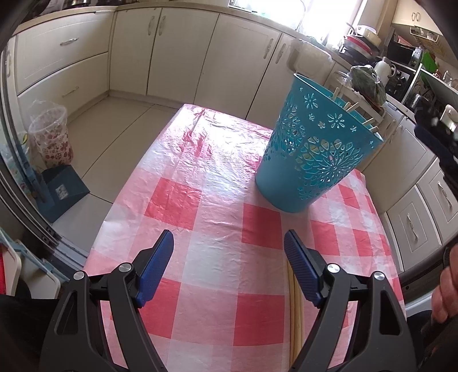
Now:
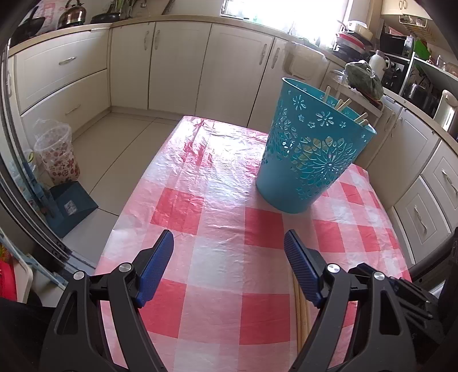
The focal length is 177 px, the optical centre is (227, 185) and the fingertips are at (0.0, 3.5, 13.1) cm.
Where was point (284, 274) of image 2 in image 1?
[280, 275]
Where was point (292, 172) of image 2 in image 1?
[296, 171]
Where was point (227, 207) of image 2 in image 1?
[225, 202]
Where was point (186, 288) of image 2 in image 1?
[180, 286]
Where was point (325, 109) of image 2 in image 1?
[337, 111]
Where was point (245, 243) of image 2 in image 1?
[242, 241]
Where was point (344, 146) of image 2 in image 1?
[351, 150]
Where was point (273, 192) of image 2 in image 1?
[273, 190]
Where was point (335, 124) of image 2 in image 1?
[345, 128]
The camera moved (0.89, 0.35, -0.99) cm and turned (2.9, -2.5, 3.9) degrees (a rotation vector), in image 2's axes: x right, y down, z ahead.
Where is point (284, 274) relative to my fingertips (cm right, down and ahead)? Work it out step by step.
Same point in image 1: (280, 275)
Lens distortion: large, but it has little effect on this depth
Corrected for the turn = (280, 275) rotated by (-2.9, 2.5, -3.9) degrees = (297, 284)
Disparity in x = 297 - 284 = 13 px
Pixels from centre = 297 - 227 = 70 px
Depth = (focal length * move right - pixels from centre * move ahead) / disparity = (177 * 0.89 - 70 * (-0.99)) / 13 = (157.53 - (-69.3)) / 13 = 226.83 / 13 = 17.4 cm
Right of the camera: about 6.5 cm
Down from the camera: about 10.0 cm
From the fingertips = (right, down, depth) - fingertips = (6.5, 10.0, 17.4) - (0.0, 3.5, 13.1) = (6.5, 6.5, 4.3) cm
Between the fingers? no
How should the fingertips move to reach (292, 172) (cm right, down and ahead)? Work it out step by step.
Same point in image 1: (296, 171)
Lens distortion: small
Corrected for the turn = (296, 171) rotated by (-2.9, 2.5, -3.9) degrees = (304, 175)
Disparity in x = 304 - 292 = 12 px
Pixels from centre = 304 - 227 = 77 px
Depth = (focal length * move right - pixels from centre * move ahead) / disparity = (177 * 0.89 - 77 * (-0.99)) / 12 = (157.53 - (-76.23)) / 12 = 233.76 / 12 = 19.5 cm
Right of the camera: about 7.6 cm
Down from the camera: about -1.6 cm
From the fingertips = (right, down, depth) - fingertips = (7.6, -1.6, 19.5) - (0.0, 3.5, 13.1) = (7.6, -5.1, 6.4) cm
Between the fingers? no
